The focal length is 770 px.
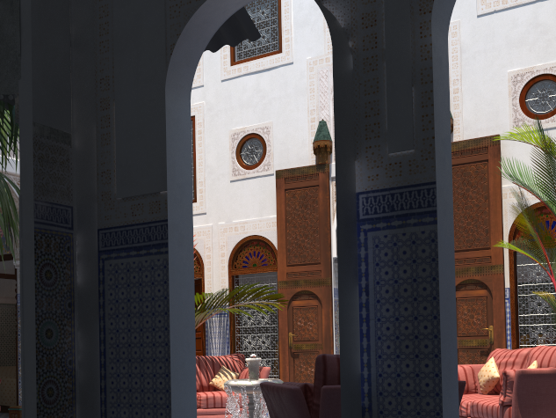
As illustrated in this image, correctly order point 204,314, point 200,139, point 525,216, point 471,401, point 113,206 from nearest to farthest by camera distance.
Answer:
1. point 113,206
2. point 471,401
3. point 525,216
4. point 204,314
5. point 200,139

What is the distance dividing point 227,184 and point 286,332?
180cm

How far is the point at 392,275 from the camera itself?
2408 mm

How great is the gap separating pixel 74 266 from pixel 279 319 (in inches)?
189

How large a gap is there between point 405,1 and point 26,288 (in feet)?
5.38

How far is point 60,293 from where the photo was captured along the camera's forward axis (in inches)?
119

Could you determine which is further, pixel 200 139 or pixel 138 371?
pixel 200 139

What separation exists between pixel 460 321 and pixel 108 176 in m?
4.60

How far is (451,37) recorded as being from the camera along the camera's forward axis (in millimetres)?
7402

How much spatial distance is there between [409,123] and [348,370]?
0.78 meters

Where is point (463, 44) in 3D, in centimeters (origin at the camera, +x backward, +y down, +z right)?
(-734, -145, 166)

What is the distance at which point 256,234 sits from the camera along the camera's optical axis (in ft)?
26.8

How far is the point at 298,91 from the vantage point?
8.16 meters

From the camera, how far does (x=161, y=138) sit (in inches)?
116

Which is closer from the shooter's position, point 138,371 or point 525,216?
point 138,371

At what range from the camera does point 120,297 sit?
9.70ft

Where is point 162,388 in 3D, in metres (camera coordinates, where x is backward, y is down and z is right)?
(-2.80, 0.66, -0.43)

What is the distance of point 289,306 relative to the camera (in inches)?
304

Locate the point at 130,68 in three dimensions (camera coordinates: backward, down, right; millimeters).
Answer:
(-3073, -536, -573)

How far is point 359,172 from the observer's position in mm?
2517

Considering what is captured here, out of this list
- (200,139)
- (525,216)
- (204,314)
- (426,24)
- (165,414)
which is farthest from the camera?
(200,139)

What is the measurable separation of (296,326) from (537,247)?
2573mm

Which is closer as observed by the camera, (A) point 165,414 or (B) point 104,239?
(A) point 165,414
